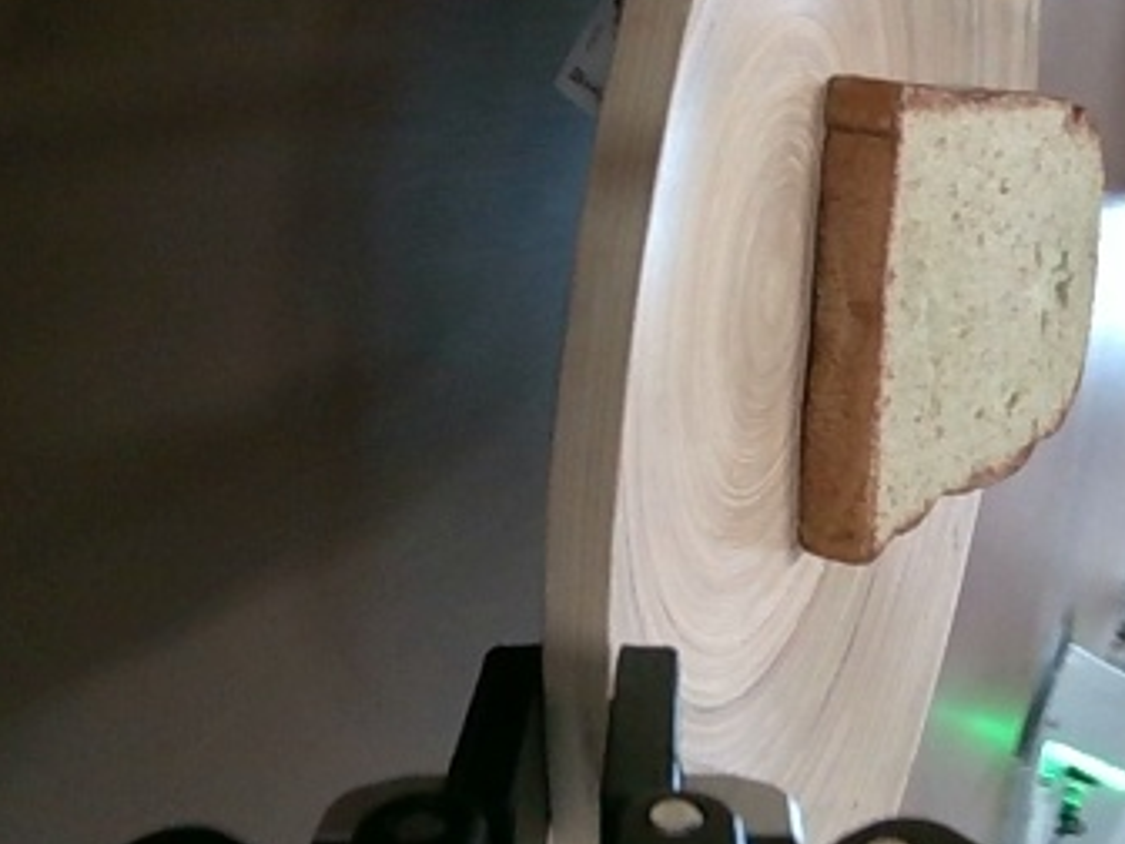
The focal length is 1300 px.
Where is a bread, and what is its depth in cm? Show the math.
Location: (969, 303)
Opposite edges: (938, 496), (966, 89)
Apparent span = √((966 − 938)² + (496 − 89)²) = 408 px
Real span ≈ 9.3 cm
Distance from the camera = focal length × real span ÷ apparent span = 1300 × 9.3 ÷ 408 = 29.6 cm
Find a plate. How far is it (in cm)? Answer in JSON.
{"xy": [721, 416], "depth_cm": 23.3}
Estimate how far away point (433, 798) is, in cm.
12.1
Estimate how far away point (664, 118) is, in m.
0.148
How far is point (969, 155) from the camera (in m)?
0.289
